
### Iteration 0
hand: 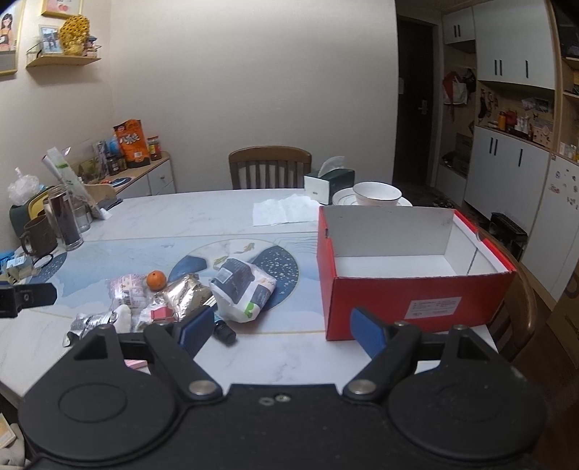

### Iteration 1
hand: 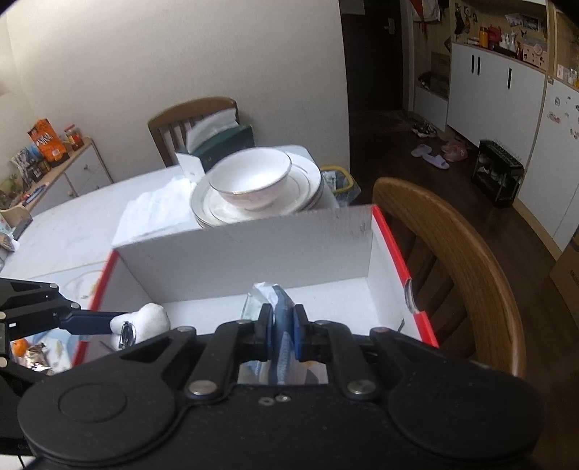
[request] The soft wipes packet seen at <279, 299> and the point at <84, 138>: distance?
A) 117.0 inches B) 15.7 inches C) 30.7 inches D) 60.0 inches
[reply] D)
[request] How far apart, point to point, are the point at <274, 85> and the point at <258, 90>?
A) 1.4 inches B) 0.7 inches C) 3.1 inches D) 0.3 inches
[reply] C)
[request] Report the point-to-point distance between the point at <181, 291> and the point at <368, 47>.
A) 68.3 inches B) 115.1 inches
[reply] B)
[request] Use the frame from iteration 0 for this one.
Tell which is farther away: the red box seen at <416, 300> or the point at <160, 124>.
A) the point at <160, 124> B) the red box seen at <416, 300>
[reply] A)
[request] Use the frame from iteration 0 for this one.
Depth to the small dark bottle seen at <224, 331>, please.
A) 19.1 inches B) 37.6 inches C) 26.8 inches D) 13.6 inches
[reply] D)
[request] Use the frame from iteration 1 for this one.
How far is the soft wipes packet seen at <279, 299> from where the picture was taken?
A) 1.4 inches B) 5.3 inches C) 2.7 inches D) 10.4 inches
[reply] B)
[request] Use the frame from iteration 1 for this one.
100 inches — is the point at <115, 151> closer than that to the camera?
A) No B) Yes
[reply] B)
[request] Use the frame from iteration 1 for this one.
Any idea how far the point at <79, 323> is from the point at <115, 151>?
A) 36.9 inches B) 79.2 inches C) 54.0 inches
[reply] C)
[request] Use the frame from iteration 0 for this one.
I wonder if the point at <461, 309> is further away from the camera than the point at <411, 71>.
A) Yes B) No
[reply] B)
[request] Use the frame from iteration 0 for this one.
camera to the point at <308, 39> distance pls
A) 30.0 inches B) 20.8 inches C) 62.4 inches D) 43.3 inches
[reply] D)
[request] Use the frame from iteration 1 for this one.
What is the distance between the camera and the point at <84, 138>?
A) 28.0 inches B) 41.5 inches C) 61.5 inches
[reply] B)
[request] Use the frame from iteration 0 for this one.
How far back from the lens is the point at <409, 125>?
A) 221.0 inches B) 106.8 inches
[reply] B)
